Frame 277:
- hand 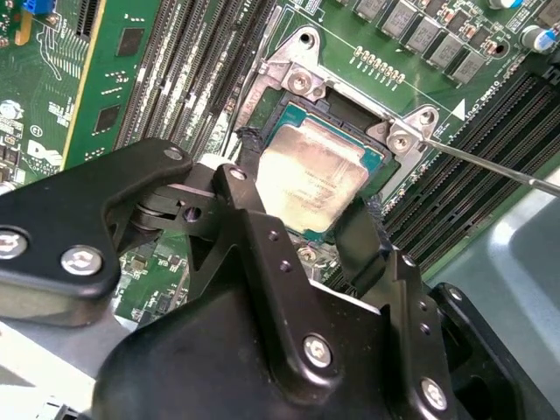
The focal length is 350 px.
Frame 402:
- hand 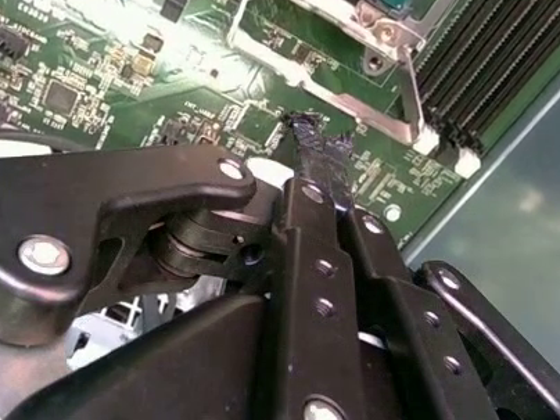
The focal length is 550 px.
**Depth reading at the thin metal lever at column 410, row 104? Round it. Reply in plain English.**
Close to 21 centimeters.

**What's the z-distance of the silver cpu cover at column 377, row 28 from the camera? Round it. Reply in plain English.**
20 centimeters or so.

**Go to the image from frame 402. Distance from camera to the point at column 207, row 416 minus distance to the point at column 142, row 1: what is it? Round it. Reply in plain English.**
Something like -11 centimeters.

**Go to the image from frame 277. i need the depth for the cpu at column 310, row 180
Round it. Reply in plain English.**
It's roughly 15 centimeters from the lens.

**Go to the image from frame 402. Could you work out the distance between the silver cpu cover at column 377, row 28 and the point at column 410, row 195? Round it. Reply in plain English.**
I'd say 8 centimeters.

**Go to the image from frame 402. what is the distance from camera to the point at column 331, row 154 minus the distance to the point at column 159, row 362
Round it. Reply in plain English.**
Roughly 9 centimeters.

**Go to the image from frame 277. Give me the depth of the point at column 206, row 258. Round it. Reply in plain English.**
I'd estimate 10 centimeters.

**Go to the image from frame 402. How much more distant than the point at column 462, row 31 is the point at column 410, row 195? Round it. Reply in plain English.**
Depth difference is 4 centimeters.

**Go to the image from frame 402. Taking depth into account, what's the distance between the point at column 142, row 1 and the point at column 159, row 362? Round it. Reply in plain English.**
roughly 14 centimeters

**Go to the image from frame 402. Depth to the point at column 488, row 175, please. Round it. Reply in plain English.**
Maybe 23 centimeters.

